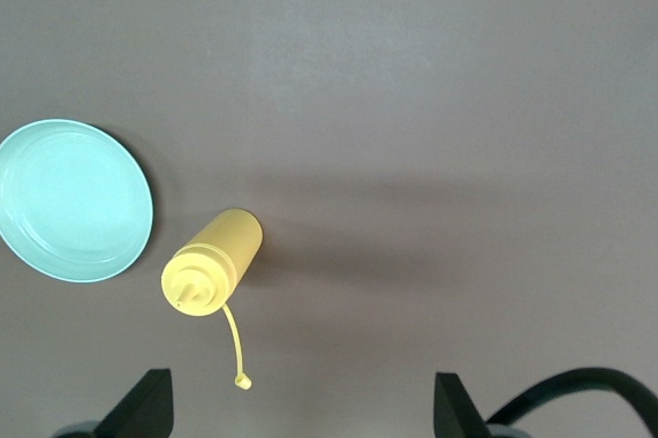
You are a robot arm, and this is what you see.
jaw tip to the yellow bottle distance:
9.7 in.
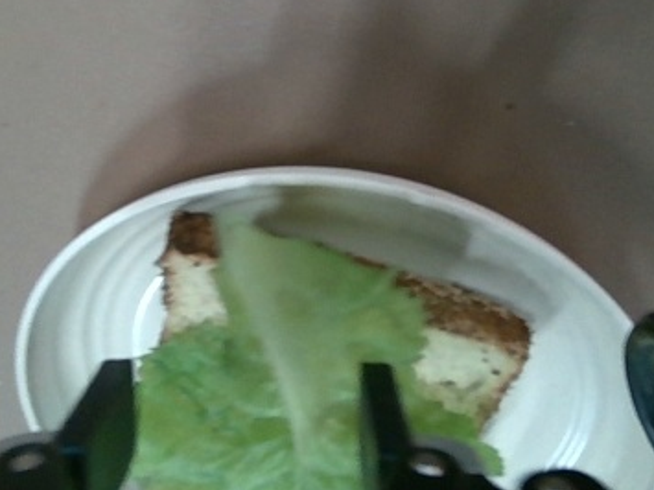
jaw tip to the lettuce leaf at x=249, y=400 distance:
1.0 in.
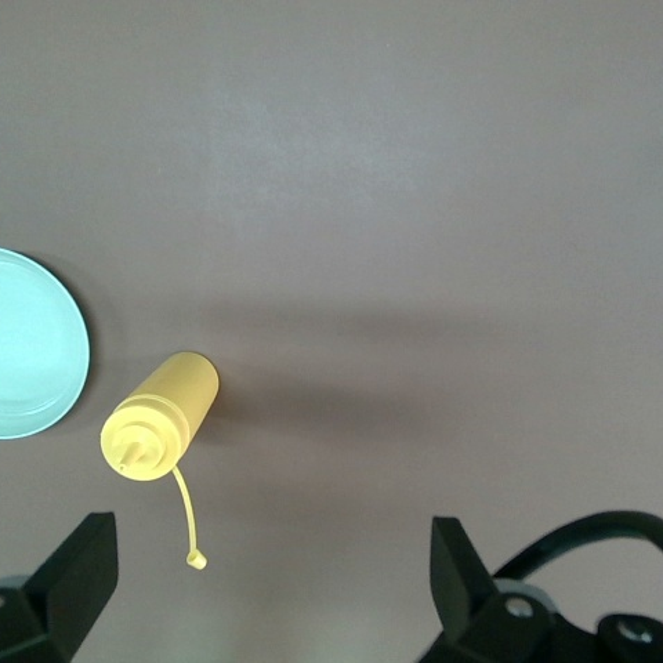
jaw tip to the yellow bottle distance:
10.0 in.
